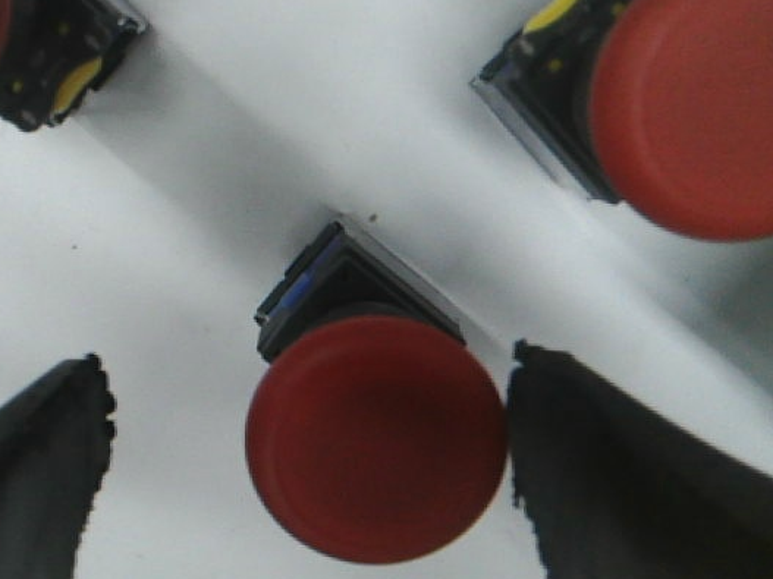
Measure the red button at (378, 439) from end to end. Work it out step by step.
Real span ~ 3.8 cm
Endpoints: (247, 439), (505, 439)
Span in pixels = 505 - 247 = 258 px
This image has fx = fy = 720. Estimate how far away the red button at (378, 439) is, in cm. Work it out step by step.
Distance from the camera = focal length * real span / span in pixels = 720 * 3.8 / 258 = 10.6 cm
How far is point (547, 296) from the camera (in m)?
0.17
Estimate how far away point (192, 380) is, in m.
0.18
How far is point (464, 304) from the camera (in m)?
0.18
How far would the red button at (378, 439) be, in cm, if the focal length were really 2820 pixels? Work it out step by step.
Distance from the camera = focal length * real span / span in pixels = 2820 * 3.8 / 258 = 41.5 cm
